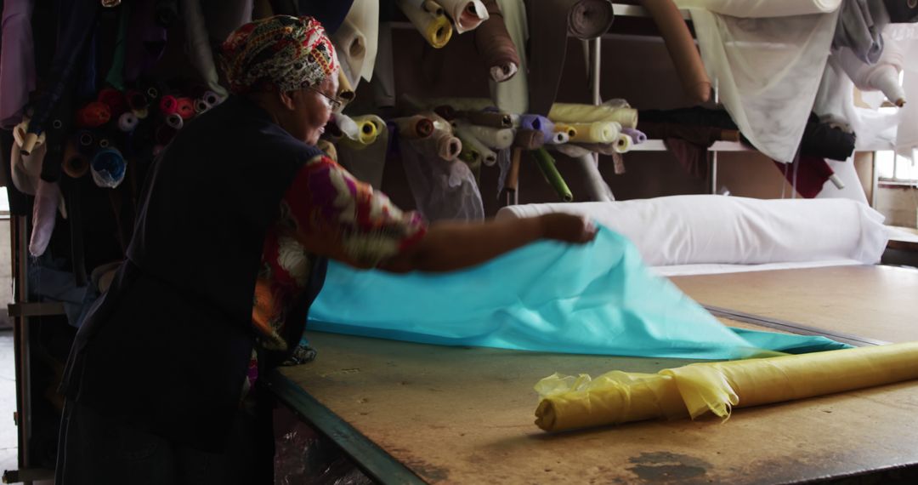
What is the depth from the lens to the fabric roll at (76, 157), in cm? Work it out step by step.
Edge pixels: (73, 141), (73, 178)
Physical size across the view ≈ 9.6 cm
Size in pixels = 178 − 141 = 37 px
Focal length ≈ 880 px
Distance = focal length × physical size ÷ size in pixels = 880 × 9.6 ÷ 37 = 228.3 cm
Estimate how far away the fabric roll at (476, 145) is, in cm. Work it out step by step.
Edge pixels: (456, 125), (494, 165)
Physical size across the view ≈ 17.7 cm
Size in pixels = √((494 − 456)² + (165 − 125)²) = 55 px
Distance = focal length × physical size ÷ size in pixels = 880 × 17.7 ÷ 55 = 283.2 cm
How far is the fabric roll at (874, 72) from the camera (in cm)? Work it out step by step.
Edge pixels: (832, 59), (901, 59)
Physical size across the view ≈ 26.6 cm
Size in pixels = 901 − 832 = 69 px
Distance = focal length × physical size ÷ size in pixels = 880 × 26.6 ÷ 69 = 339.2 cm
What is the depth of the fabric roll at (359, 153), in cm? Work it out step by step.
Edge pixels: (374, 114), (374, 188)
Physical size across the view ≈ 23.0 cm
Size in pixels = 188 − 114 = 74 px
Distance = focal length × physical size ÷ size in pixels = 880 × 23.0 ÷ 74 = 273.5 cm
